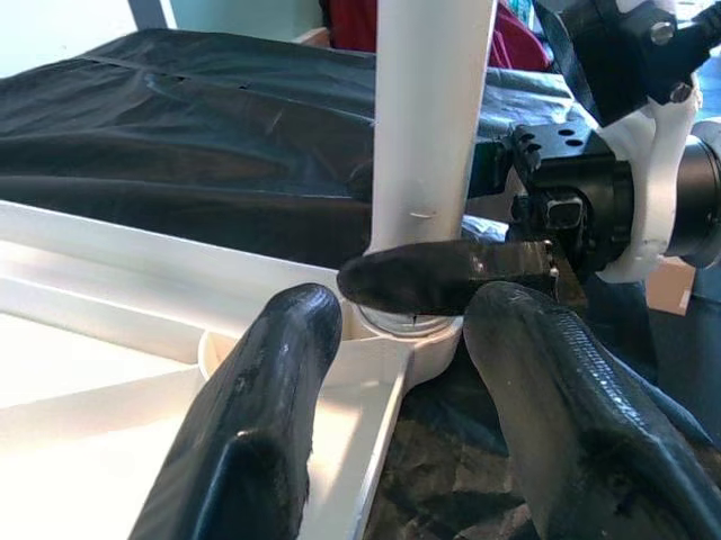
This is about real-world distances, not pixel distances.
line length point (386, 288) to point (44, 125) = 37.7 centimeters.
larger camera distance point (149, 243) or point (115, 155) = Point (115, 155).
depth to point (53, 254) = 25.7 centimeters.
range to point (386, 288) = 17.0 centimeters.
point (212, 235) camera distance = 27.6 centimeters.
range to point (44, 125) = 38.0 centimeters.
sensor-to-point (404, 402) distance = 20.3 centimeters.
